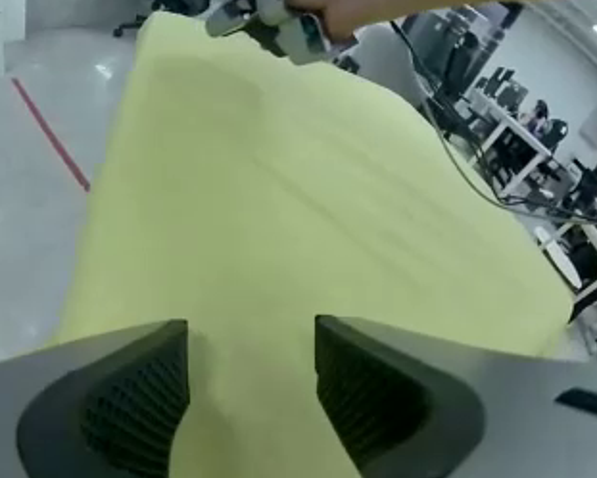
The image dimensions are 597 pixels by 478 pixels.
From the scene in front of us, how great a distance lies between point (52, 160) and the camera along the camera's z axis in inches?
31.19

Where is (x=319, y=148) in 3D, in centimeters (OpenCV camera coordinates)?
(2.4, -9.7, 30.4)

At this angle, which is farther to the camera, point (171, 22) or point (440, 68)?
point (440, 68)

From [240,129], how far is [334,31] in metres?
0.14

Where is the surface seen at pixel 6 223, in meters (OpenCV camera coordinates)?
(-0.851, -0.006, 0.605)

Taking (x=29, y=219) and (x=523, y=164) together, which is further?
(x=523, y=164)

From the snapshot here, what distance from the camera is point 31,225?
65.0cm

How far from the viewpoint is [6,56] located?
878 millimetres

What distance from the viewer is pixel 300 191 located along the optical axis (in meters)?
0.24

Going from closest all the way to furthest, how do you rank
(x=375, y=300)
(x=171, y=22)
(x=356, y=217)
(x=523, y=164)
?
(x=375, y=300)
(x=356, y=217)
(x=171, y=22)
(x=523, y=164)

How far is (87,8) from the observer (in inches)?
51.37

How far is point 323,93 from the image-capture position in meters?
0.43

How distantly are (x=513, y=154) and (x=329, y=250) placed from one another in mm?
3948

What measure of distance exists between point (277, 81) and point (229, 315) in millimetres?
347

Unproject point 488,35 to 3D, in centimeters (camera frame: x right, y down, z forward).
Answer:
(388.7, -371.7, 437.2)

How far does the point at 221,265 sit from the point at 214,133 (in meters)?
0.13

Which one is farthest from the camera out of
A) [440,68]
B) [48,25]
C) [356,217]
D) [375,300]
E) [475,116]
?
[440,68]

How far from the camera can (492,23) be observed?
4228 millimetres

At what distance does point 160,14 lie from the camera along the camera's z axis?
360 millimetres

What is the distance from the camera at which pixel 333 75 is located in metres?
0.54

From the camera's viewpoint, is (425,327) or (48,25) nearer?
(425,327)

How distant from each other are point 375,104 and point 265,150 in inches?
15.22

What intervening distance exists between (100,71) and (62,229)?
3.567 ft
